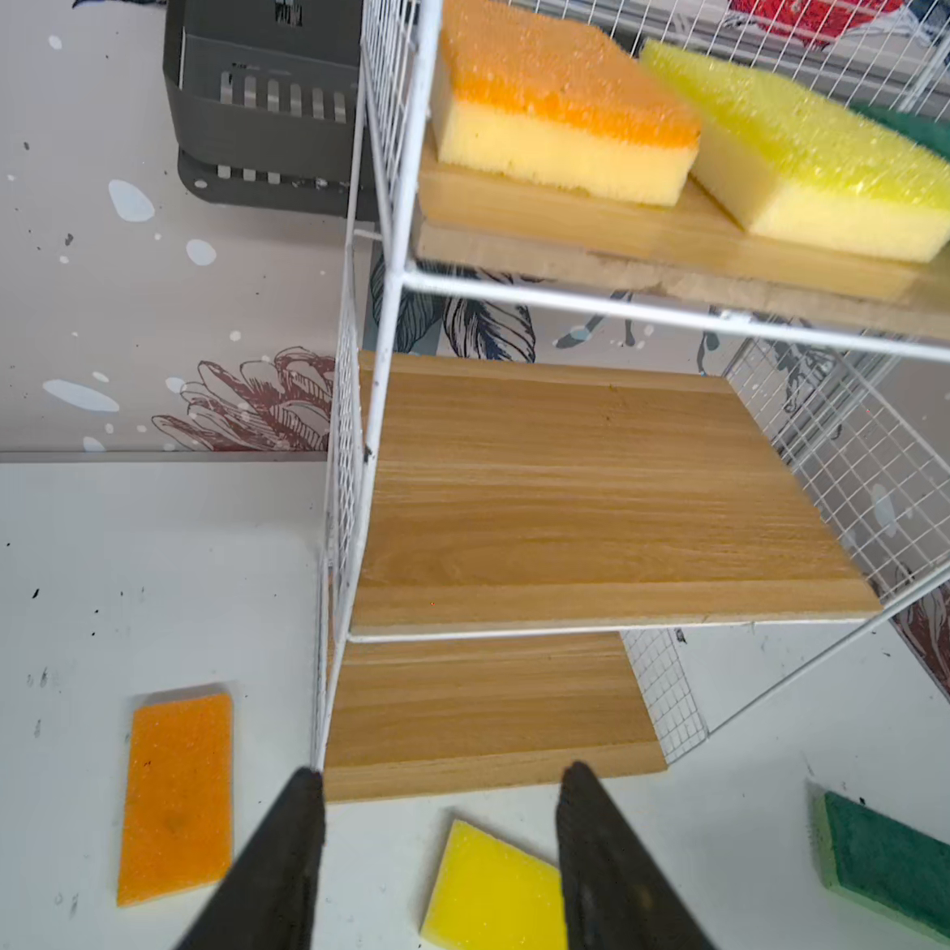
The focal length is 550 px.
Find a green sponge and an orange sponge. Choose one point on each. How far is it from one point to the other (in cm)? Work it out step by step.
Green sponge: pixel (887, 866), depth ≈ 44.5 cm
Orange sponge: pixel (178, 752), depth ≈ 39.7 cm
Difference across the image ≈ 56.6 cm
Depth difference = 44.5 − 39.7 = 4.8 cm
Total distance = √(difference across the image² + depth difference²) = √(56.6² + 4.8²) = 56.8 cm
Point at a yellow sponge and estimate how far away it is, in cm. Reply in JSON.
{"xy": [498, 910], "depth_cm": 37.5}
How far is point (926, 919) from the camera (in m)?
0.427
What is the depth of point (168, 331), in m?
0.532
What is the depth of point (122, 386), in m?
0.559
